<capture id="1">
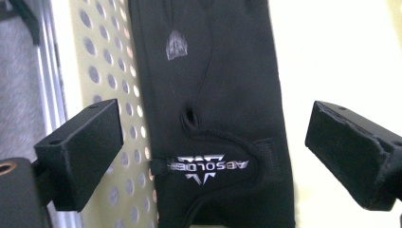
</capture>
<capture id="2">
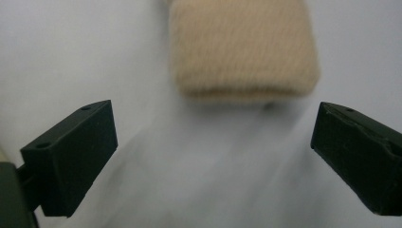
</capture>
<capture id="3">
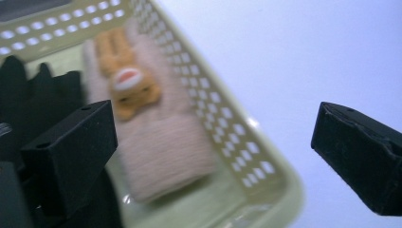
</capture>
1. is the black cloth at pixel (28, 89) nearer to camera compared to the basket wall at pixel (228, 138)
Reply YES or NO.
NO
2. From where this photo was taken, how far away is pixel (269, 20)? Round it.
Estimated at 31 cm.
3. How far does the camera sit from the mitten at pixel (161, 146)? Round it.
Somewhere near 16 cm.
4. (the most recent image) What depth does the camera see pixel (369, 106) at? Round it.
Close to 24 cm.
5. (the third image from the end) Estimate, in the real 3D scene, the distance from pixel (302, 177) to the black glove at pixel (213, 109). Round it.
Straight line: 8 cm.
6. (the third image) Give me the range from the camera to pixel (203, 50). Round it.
I'd say 27 cm.
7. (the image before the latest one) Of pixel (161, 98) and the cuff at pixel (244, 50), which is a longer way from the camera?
I think pixel (161, 98).
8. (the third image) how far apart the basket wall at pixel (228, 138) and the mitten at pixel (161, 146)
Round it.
Around 5 cm, point to point.
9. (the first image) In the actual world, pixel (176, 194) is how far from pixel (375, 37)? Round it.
19 cm or so.
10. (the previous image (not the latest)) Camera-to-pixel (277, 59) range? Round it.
9 cm or so.
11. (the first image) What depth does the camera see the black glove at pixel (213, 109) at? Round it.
I'd estimate 13 cm.
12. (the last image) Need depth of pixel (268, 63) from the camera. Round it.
I'd say 26 cm.
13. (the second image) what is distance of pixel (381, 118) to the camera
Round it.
It's 13 cm away.
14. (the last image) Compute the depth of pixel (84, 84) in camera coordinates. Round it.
Looks like 21 cm.
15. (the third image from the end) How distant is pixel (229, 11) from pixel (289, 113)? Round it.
Straight line: 8 cm.
